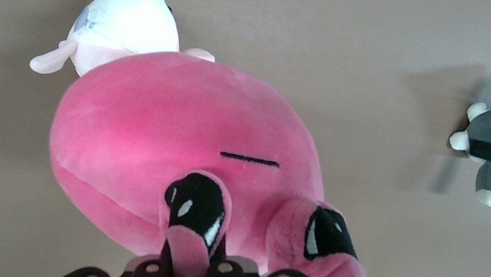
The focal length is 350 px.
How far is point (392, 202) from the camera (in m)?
0.729
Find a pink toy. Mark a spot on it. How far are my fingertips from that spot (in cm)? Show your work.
Where the fingertips would meet: pixel (197, 254), depth ≈ 16.4 cm
Pink toy: pixel (176, 148), depth ≈ 18.1 cm
Forward = object depth − fingertip depth = 18.1 − 16.4 = 1.7 cm
Right of the fingertips ≈ -1.1 cm
Down from the fingertips ≈ -4.8 cm
Straight-line distance = √(forward² + right² + down²) = √(1.7² + (-1.1)² + (-4.8)²) = 5.2 cm
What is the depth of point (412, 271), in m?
0.824
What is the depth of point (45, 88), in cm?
44.2
